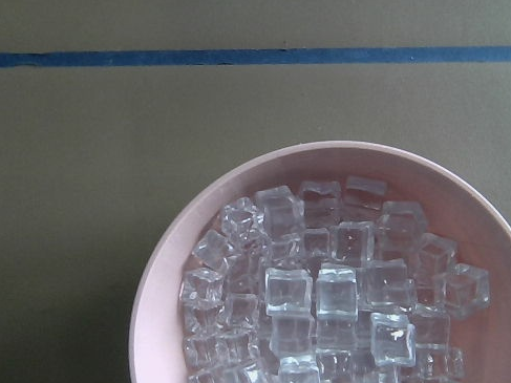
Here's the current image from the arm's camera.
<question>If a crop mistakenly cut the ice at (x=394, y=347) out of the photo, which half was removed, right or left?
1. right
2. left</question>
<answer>1.</answer>
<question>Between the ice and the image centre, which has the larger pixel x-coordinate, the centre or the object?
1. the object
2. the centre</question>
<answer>1.</answer>
